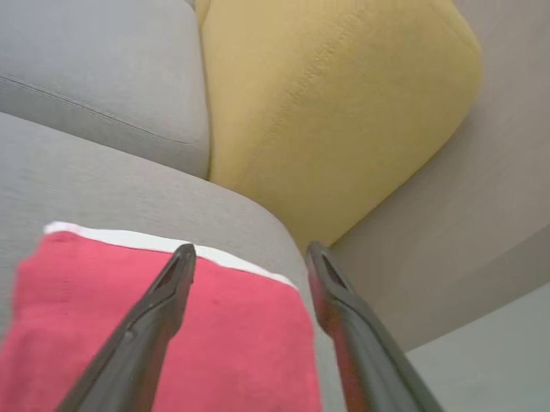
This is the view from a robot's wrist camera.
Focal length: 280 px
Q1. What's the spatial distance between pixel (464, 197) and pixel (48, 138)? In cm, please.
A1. 56.0 centimeters

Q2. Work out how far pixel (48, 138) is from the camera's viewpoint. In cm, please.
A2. 24.8 centimeters

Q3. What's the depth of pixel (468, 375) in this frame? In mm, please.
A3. 594 millimeters

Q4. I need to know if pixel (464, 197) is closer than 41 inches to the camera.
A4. yep

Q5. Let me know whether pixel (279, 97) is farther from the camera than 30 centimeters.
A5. yep

